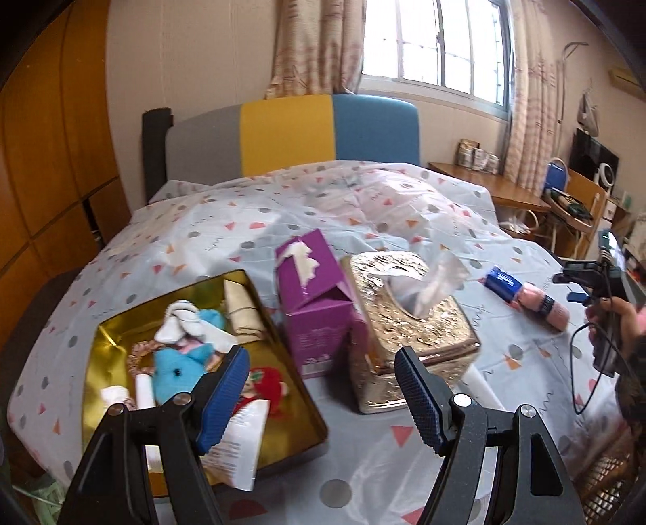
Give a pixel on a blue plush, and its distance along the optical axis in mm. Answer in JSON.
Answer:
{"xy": [178, 372], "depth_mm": 216}

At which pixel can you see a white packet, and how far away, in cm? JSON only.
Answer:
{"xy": [242, 444], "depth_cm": 15.7}

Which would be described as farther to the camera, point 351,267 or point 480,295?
point 480,295

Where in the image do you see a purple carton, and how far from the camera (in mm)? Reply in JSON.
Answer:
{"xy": [319, 299], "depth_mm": 214}

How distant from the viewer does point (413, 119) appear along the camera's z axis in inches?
33.30

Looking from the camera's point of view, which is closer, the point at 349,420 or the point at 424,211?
the point at 349,420

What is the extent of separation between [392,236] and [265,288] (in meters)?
0.322

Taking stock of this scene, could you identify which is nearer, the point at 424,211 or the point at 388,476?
the point at 388,476

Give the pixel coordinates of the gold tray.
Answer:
[109,347]

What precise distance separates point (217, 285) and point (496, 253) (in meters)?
0.602

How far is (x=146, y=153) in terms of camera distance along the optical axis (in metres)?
0.870

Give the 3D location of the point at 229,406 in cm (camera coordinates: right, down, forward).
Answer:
(-3.6, 4.9, 8.4)

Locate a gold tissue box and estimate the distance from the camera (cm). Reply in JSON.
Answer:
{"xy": [408, 323], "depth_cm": 21.1}

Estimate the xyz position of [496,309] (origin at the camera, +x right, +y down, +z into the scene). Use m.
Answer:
(0.308, 0.048, 0.356)

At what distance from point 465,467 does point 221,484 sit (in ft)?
0.619

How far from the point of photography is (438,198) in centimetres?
57.5

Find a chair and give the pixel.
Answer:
(577, 226)

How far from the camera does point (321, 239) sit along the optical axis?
0.827 ft

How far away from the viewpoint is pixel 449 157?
3.858 feet

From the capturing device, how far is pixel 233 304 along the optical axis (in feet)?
1.064

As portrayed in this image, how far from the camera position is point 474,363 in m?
0.279

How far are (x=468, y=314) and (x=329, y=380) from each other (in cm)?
25.1

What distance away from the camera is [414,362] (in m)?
0.096
